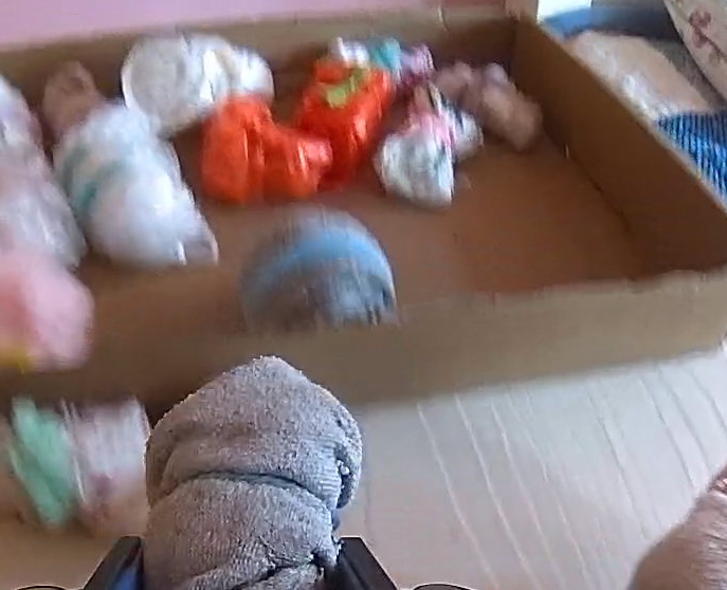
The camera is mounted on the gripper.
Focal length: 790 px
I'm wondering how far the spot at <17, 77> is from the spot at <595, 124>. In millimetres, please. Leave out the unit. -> 277
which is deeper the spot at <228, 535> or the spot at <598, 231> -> spot at <598, 231>
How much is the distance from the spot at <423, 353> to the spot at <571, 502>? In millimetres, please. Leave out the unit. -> 66
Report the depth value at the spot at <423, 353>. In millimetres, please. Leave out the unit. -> 242
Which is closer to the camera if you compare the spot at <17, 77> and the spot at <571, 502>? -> spot at <571, 502>
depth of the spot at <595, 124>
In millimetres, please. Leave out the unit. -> 361
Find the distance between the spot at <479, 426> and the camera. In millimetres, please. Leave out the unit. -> 255
